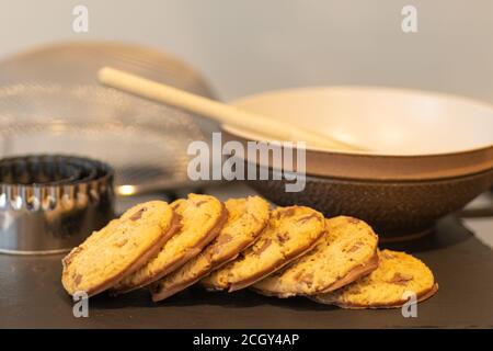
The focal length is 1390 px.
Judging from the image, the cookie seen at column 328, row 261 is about 69 mm long.
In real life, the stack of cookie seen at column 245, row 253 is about 188 mm long.
